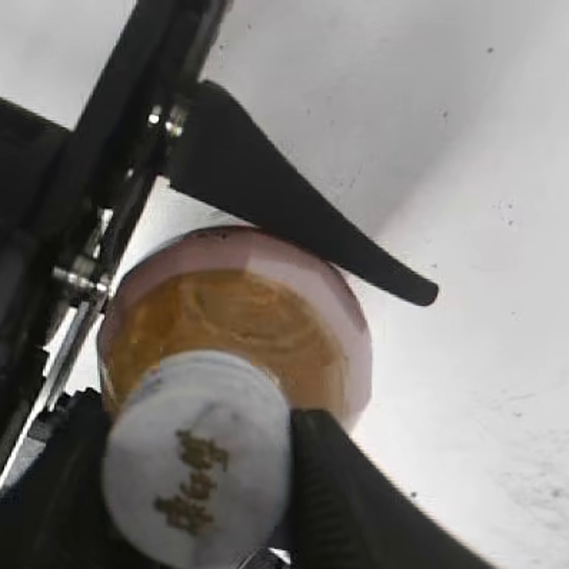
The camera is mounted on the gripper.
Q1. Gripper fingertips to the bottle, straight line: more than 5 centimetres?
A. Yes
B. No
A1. B. No

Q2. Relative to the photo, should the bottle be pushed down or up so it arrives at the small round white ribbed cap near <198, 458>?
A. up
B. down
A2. B. down

